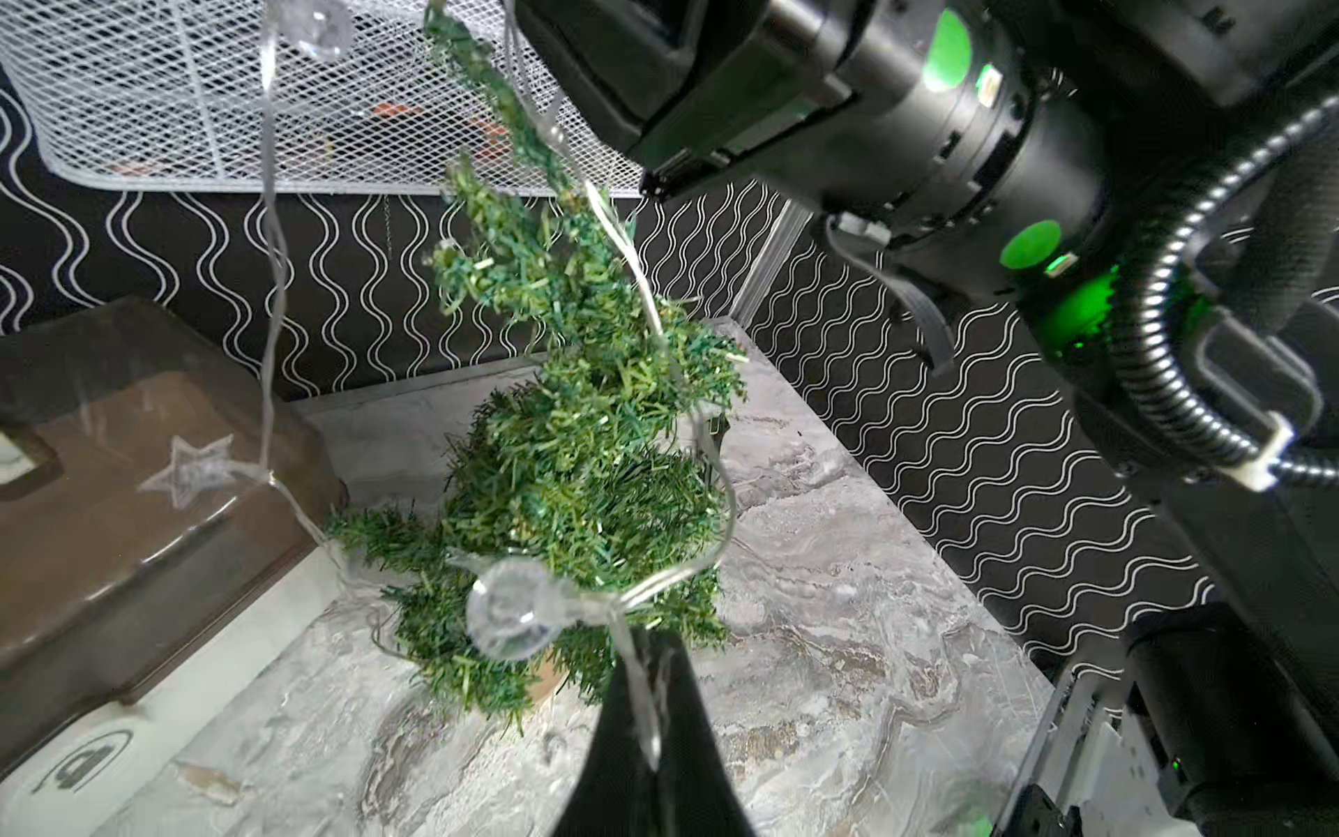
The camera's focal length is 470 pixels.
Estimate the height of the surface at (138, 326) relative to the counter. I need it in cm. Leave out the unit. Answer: 21.6
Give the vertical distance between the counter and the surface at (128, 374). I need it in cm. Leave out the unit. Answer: 21.5
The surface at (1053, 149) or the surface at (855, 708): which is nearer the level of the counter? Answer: surface at (855, 708)
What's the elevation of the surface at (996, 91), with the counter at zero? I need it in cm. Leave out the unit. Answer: 49.1
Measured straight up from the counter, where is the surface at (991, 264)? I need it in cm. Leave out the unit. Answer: 46.1
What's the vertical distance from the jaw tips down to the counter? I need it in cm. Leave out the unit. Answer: 39.6
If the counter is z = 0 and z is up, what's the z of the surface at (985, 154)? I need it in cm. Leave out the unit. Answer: 48.1
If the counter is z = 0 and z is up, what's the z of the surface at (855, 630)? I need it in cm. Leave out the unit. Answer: 0.0
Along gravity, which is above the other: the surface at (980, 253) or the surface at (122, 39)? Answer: surface at (980, 253)
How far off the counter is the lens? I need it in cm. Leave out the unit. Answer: 49.3
